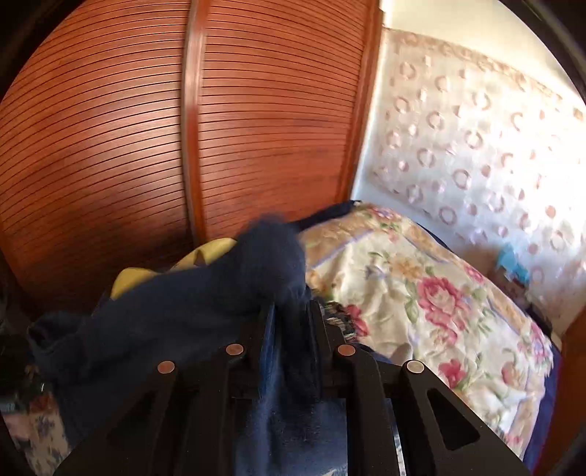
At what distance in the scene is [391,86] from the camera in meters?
1.460

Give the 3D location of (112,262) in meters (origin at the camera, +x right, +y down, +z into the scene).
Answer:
(-0.627, 0.041, 0.622)

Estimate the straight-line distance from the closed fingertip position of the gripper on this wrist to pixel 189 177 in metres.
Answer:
0.667

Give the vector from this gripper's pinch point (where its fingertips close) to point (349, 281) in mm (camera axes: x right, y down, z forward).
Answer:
(182, 58, 557)

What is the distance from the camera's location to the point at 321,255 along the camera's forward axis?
741 mm

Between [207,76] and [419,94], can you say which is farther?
[419,94]

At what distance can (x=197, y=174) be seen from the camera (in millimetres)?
660

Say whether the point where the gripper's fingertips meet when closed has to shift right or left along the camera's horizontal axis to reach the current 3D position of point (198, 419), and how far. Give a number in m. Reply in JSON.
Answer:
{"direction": "left", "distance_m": 0.026}

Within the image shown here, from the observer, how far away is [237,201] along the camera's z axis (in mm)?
814

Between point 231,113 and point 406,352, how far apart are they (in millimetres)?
846

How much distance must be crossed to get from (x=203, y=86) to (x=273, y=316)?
682 mm

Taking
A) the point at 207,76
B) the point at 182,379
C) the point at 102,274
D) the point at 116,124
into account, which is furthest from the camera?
the point at 102,274

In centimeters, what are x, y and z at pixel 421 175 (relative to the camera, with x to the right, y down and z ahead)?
(106.3, -60.9, 156.6)

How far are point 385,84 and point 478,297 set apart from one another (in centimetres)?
184.7

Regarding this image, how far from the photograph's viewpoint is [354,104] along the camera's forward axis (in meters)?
0.864

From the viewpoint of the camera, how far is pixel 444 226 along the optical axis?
151.0cm

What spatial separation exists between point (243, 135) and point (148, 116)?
0.320m

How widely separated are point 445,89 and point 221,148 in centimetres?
172.6

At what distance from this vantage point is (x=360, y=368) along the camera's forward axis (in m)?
0.066

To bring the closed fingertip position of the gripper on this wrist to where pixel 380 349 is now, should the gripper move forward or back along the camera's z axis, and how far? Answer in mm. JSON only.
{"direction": "forward", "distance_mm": 370}

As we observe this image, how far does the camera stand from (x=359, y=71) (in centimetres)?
75.5

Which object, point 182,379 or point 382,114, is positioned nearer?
point 182,379

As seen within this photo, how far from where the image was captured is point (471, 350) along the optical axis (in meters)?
0.508

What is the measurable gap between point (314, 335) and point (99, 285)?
0.894 m

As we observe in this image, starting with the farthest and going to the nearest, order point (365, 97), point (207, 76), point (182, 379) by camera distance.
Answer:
point (365, 97)
point (207, 76)
point (182, 379)

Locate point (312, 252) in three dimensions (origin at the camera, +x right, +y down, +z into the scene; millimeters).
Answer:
(71, 4, 744)

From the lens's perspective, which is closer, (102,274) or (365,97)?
(102,274)
